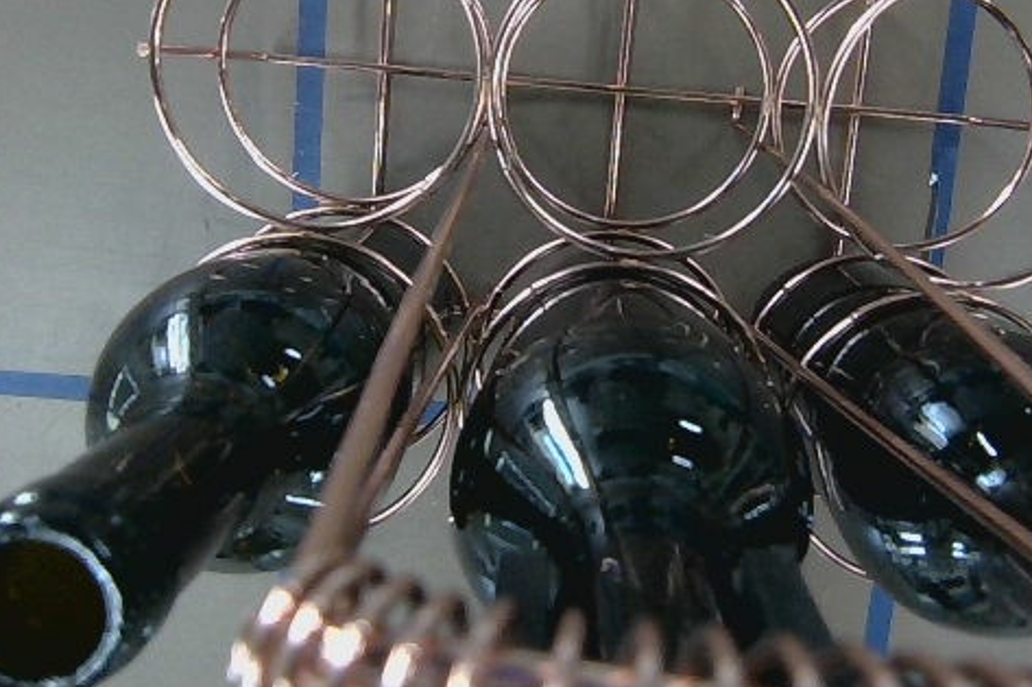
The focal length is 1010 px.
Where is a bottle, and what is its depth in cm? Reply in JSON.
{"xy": [631, 480], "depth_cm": 16.8}
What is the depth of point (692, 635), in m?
0.129
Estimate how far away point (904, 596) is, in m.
0.240
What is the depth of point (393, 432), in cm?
24.6
